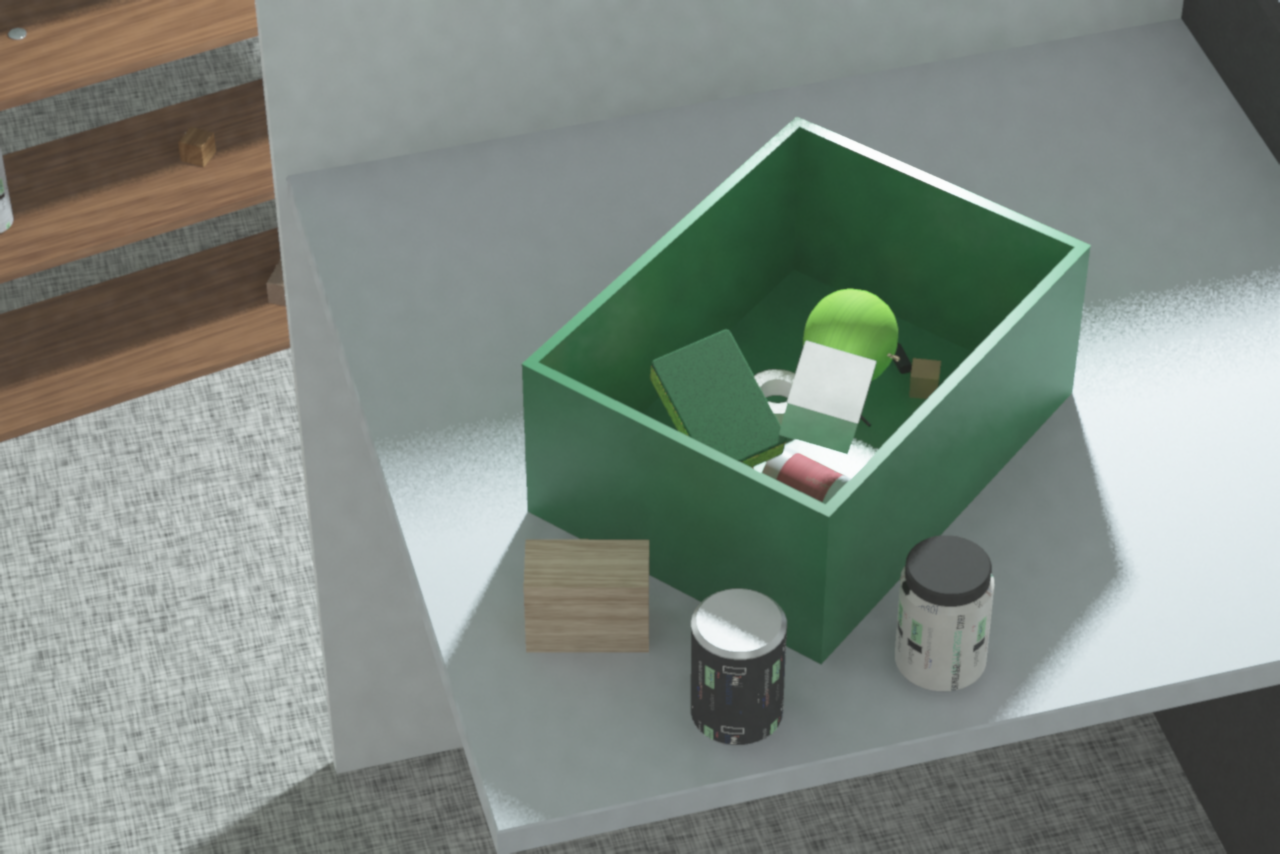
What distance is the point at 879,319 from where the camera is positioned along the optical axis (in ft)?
8.82

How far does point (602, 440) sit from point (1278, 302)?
69.9 cm

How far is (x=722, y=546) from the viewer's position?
264.0cm

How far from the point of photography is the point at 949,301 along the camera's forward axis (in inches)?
114.18

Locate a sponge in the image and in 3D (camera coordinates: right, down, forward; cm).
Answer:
(718, 400), at (6.5, -2.2, 269.6)

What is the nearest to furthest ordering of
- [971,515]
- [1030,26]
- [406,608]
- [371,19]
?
1. [971,515]
2. [371,19]
3. [1030,26]
4. [406,608]

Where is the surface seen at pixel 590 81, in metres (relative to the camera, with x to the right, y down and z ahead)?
(-0.047, -0.331, 3.132)

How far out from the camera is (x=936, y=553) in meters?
2.58

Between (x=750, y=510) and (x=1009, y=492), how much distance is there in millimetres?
307

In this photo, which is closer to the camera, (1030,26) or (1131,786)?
(1030,26)

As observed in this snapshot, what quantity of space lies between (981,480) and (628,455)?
1.087ft

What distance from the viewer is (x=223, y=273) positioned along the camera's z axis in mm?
4311

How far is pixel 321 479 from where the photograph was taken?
133.38 inches

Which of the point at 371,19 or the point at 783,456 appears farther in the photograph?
the point at 371,19

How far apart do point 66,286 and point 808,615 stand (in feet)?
6.37

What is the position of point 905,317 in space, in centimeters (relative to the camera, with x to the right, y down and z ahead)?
(23.9, -9.9, 294.8)

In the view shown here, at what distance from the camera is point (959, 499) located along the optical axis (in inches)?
108.63

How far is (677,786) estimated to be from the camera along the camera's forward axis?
2559mm
